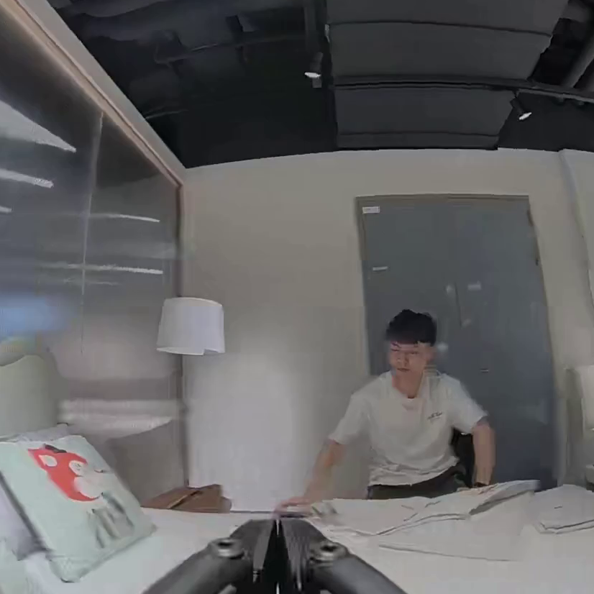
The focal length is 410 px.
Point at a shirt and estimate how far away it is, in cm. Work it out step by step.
Location: (409, 431)
Opposite edges: (371, 459), (457, 381)
Size in the image = sqrt((457 - 371)^2 + (459 - 381)^2) = 116 px
True size: about 48.3 cm
Depth = focal length * true size / size in the image = 410 * 48.3 / 116 = 170.7 cm
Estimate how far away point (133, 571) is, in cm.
85.9
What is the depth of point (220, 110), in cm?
320.8
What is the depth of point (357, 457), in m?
1.687
